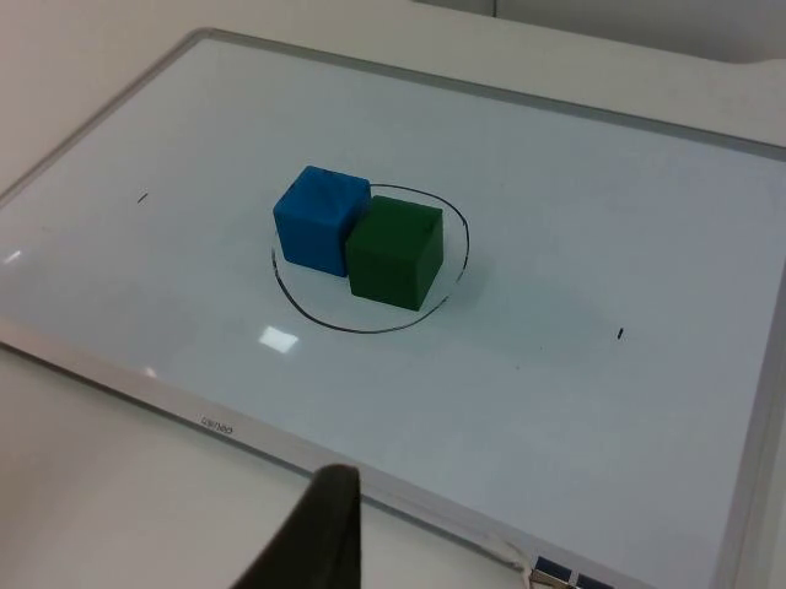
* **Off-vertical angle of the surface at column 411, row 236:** 89°
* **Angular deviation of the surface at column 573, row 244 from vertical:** 90°
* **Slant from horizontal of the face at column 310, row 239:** 88°
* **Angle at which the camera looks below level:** 47°
